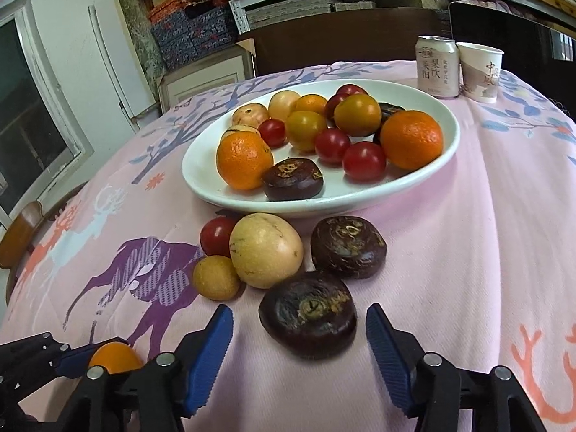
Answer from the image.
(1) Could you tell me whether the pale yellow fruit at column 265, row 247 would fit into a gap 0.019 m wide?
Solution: nope
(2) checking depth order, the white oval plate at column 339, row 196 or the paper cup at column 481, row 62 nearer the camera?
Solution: the white oval plate
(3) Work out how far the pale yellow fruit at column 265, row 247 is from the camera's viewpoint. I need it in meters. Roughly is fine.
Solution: approximately 0.13 m
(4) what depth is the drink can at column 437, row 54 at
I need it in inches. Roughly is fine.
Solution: approximately 9 in
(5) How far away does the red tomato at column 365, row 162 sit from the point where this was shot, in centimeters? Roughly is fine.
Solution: approximately 17 cm
